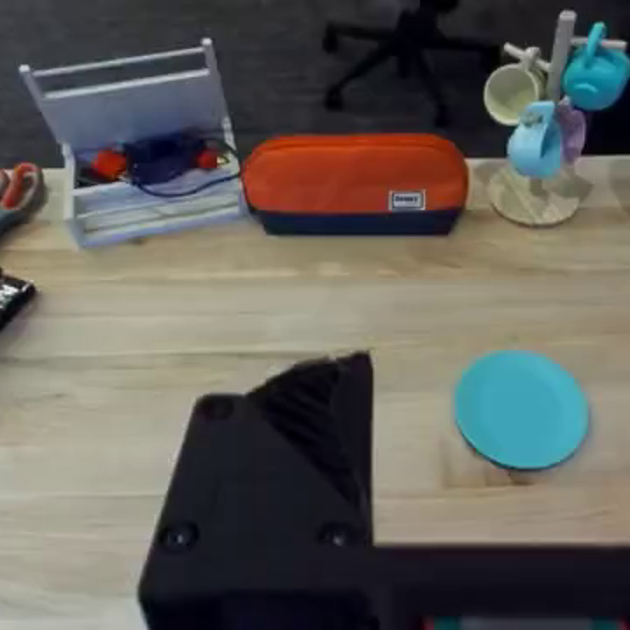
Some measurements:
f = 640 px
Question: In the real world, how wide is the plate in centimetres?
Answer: 11.3

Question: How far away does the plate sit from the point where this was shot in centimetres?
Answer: 56.3

